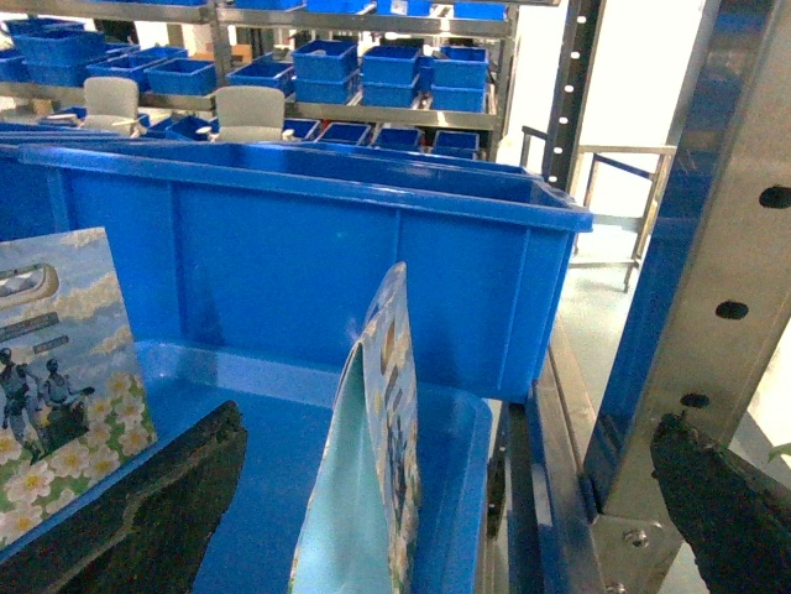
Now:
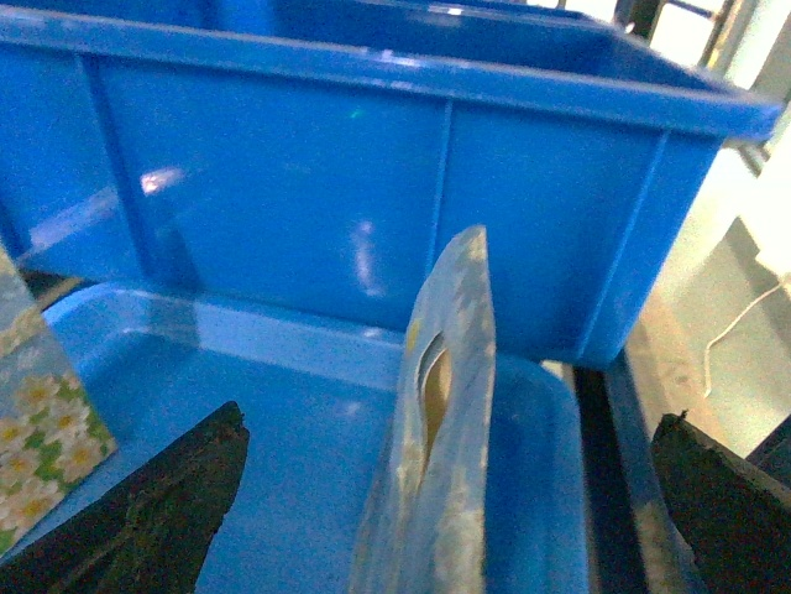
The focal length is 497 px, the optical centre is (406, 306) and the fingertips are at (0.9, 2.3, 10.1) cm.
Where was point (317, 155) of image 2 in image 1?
[313, 247]
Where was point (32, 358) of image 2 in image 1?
[121, 359]
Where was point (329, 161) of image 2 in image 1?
[321, 251]
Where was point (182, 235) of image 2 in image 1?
[214, 305]
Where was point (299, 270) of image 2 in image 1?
[297, 327]
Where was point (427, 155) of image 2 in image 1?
[386, 245]
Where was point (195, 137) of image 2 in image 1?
[233, 236]
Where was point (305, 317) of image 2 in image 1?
[298, 361]
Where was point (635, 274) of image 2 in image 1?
[528, 326]
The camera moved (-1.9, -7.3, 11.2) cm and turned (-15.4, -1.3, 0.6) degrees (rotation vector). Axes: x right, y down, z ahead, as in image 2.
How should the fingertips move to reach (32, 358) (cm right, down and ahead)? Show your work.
Match in image 1: (121, 359)
Lens distortion: small
Without the rotation = (121, 359) rotated by (15.4, 1.3, -0.6) degrees = (134, 228)
Parallax in y = 228 - 358 = -130 px
Pixels from centre = 228 - 306 = -78 px
Depth = (focal length × move down - pixels from centre × move ahead) / parallax = (497 × (-7.3) - (-78) × 11.2) / (-130) = (-3628.1 - (-873.6)) / (-130) = -2754.5 / (-130) = 21.2 cm
Right of the camera ≈ -16.2 cm
Down from the camera ≈ 2.2 cm
Offset = (right, down, depth) - fingertips = (-16.2, 2.2, 21.2) - (0.9, 2.3, 10.1) = (-17.1, -0.1, 11.1) cm
Between the fingers? no
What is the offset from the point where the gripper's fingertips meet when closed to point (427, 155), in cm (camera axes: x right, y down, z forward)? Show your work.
Match in image 1: (386, 245)
Lens distortion: small
Without the rotation = (386, 245) rotated by (15.4, 1.3, -0.6) degrees = (395, 101)
Parallax in y = 101 - 155 = -54 px
Pixels from centre = 101 - 306 = -205 px
Depth = (focal length × move down - pixels from centre × move ahead) / parallax = (497 × (-7.3) - (-205) × 11.2) / (-54) = (-3628.1 - (-2296)) / (-54) = -1332.1 / (-54) = 24.7 cm
Right of the camera = (x - centre x) × depth / focal length = (427 - 406) × 24.7 / 497 = 1.0 cm
Down from the camera = (y - centre y) × depth / focal length = (155 - 306) × 24.7 / 497 = -7.5 cm
Offset = (right, down, depth) - fingertips = (1.0, -7.5, 24.7) - (0.9, 2.3, 10.1) = (0.1, -9.8, 14.6) cm
Between the fingers? no
